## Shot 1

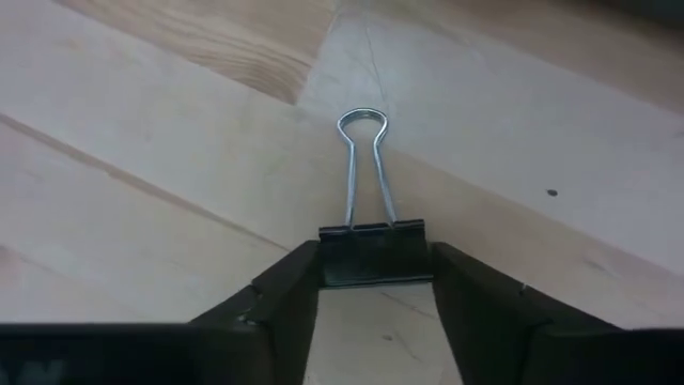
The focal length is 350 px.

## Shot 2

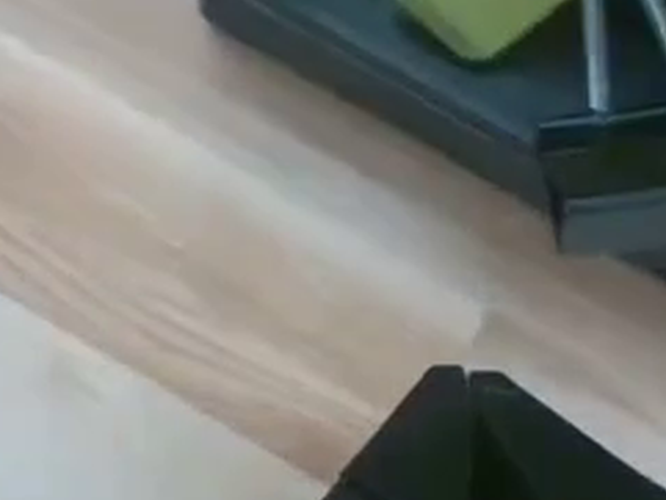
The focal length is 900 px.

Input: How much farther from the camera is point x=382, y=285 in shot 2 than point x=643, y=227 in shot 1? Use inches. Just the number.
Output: 2.6
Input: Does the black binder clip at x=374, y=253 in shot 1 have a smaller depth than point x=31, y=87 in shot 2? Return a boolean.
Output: true
